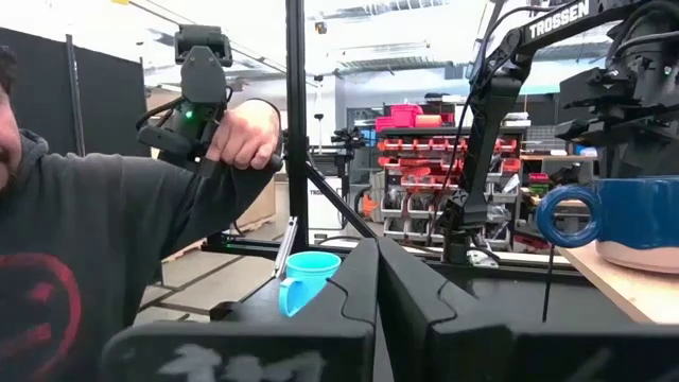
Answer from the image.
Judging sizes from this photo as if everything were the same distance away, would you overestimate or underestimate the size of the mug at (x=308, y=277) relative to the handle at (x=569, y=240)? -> underestimate
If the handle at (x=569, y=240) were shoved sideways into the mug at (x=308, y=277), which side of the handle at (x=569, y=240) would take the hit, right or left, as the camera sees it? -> left
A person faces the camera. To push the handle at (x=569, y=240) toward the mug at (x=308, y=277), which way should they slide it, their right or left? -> right
